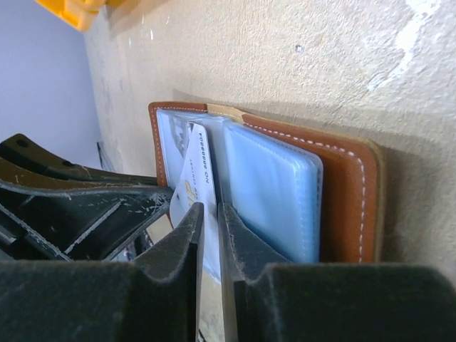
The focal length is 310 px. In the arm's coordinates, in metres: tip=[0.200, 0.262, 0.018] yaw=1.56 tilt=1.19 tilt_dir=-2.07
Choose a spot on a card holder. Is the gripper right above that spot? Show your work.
Card holder: at (351, 157)
Spot straight below the gripper: (231, 202)
Gap right in the image ≈ 0.068 m
Gap up in the image ≈ 0.050 m
Image right, in the arm's axes = (cos(yaw), sin(yaw)) = (cos(1.56), sin(1.56)) = (0.011, 1.000)
Image up, in the arm's axes = (-sin(yaw), cos(yaw)) = (-1.000, 0.011)
Move = gap right * image right + gap up * image up = 0.068 * (0.011, 1.000) + 0.050 * (-1.000, 0.011) = (-0.049, 0.069) m
Goal = tip + move = (0.200, 0.262) + (-0.049, 0.069) = (0.151, 0.331) m
Length of the move = sqrt((-0.049)^2 + 0.069^2) = 0.085 m
Lined up (within 0.02 m)? 0.085 >= 0.02, so no
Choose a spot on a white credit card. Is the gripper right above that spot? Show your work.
White credit card: at (194, 190)
Spot straight below the gripper: (231, 202)
Gap right in the image ≈ -0.014 m
Gap up in the image ≈ 0.004 m
Image right, in the arm's axes = (cos(yaw), sin(yaw)) = (cos(1.56), sin(1.56)) = (0.011, 1.000)
Image up, in the arm's axes = (-sin(yaw), cos(yaw)) = (-1.000, 0.011)
Move = gap right * image right + gap up * image up = -0.014 * (0.011, 1.000) + 0.004 * (-1.000, 0.011) = (-0.004, -0.014) m
Goal = tip + move = (0.200, 0.262) + (-0.004, -0.014) = (0.196, 0.248) m
Length of the move = sqrt((-0.004)^2 + (-0.014)^2) = 0.015 m
Lined up (within 0.02 m)? 0.015 < 0.02, so yes
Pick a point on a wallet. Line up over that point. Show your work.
Wallet: at (318, 167)
Spot straight below the gripper: (231, 202)
Gap right in the image ≈ 0.061 m
Gap up in the image ≈ 0.045 m
Image right, in the arm's axes = (cos(yaw), sin(yaw)) = (cos(1.56), sin(1.56)) = (0.011, 1.000)
Image up, in the arm's axes = (-sin(yaw), cos(yaw)) = (-1.000, 0.011)
Move = gap right * image right + gap up * image up = 0.061 * (0.011, 1.000) + 0.045 * (-1.000, 0.011) = (-0.044, 0.061) m
Goal = tip + move = (0.200, 0.262) + (-0.044, 0.061) = (0.156, 0.323) m
Length of the move = sqrt((-0.044)^2 + 0.061^2) = 0.075 m
Lined up before the move (within 0.02 m)? 0.075 >= 0.02, so no
